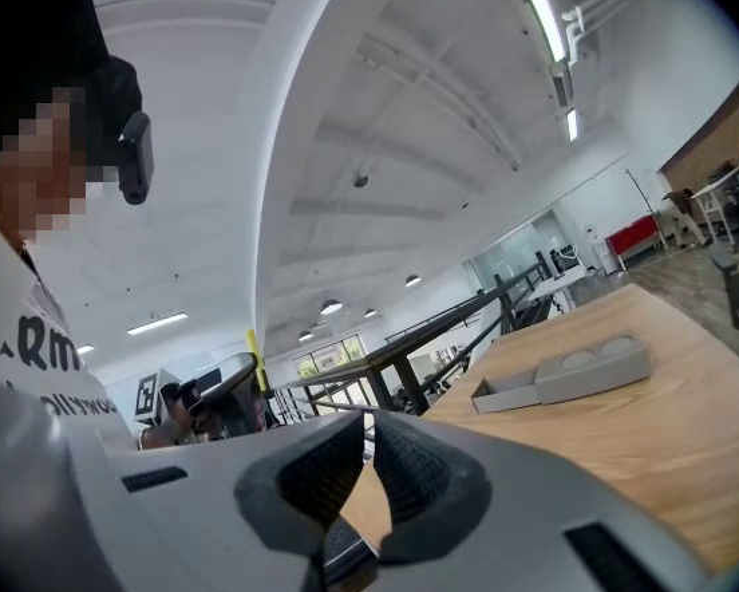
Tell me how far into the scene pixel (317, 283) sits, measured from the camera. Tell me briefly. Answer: Looks like 16.9 feet.
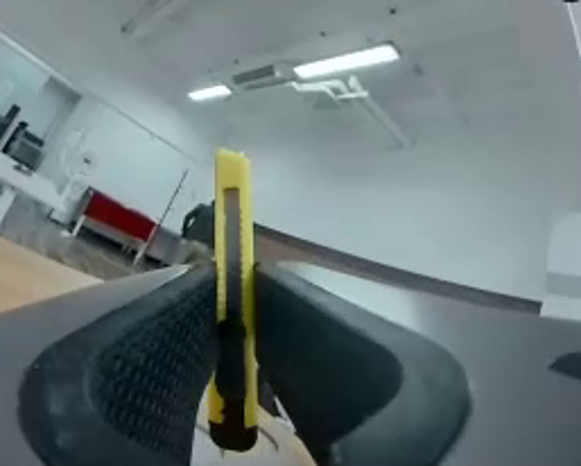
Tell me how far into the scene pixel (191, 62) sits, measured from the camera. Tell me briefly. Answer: Looks like 14.8 feet.
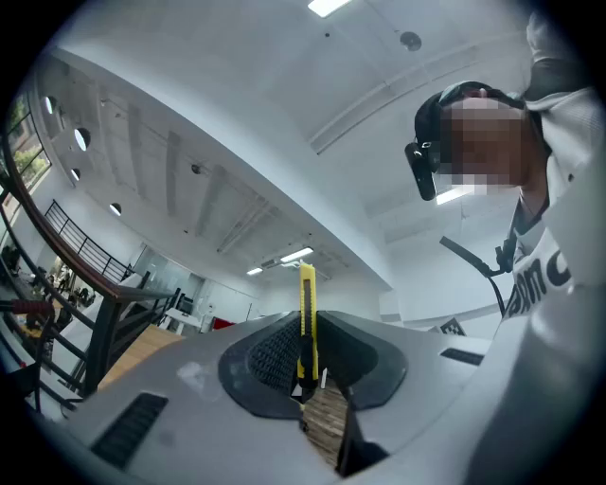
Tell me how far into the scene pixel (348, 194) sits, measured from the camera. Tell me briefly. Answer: Looks like 6.1 feet.
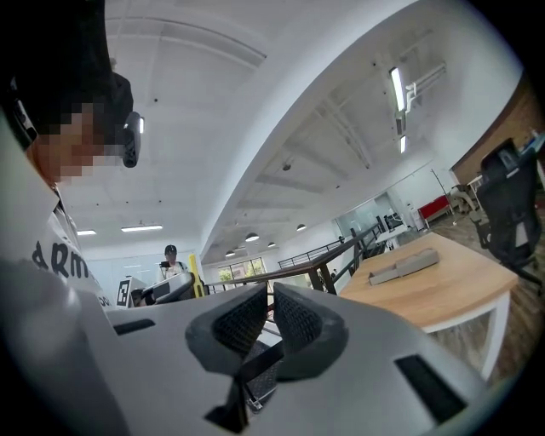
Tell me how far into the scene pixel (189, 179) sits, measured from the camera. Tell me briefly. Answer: Looks like 8.6 feet.
